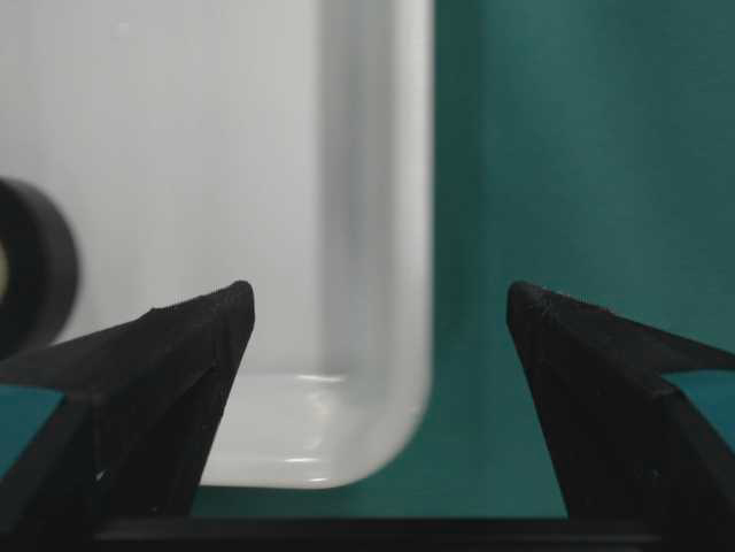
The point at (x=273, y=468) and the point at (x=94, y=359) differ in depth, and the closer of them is the point at (x=94, y=359).
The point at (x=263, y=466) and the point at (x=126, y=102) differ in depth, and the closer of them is the point at (x=263, y=466).
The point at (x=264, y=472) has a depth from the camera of twenty-one centimetres.
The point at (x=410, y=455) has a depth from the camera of twenty-three centimetres.
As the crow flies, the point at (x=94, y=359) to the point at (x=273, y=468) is twelve centimetres.
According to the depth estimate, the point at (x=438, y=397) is twenty-three centimetres from the camera.
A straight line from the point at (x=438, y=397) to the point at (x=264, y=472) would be six centimetres long.
